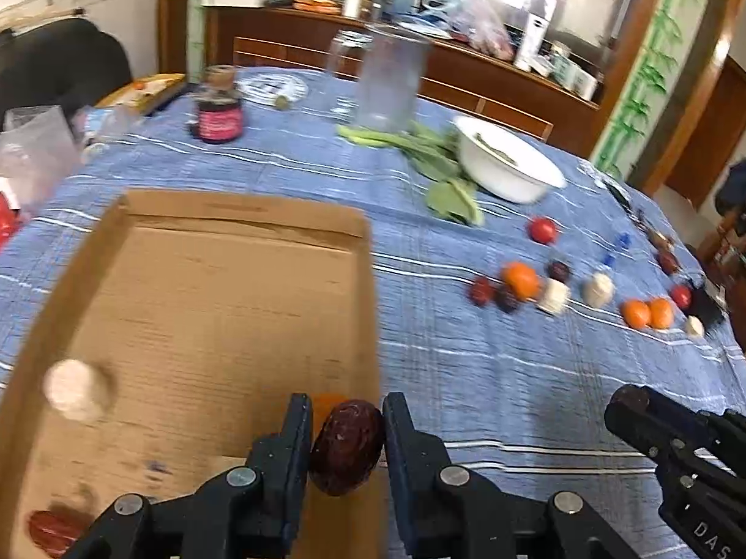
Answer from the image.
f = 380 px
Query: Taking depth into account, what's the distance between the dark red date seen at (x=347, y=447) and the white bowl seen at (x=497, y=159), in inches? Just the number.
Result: 14.0
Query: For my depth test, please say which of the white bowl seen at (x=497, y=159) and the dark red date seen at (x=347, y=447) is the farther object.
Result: white bowl
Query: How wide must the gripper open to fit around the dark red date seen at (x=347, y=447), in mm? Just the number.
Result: 20
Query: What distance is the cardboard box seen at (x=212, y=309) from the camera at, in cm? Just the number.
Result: 24.4
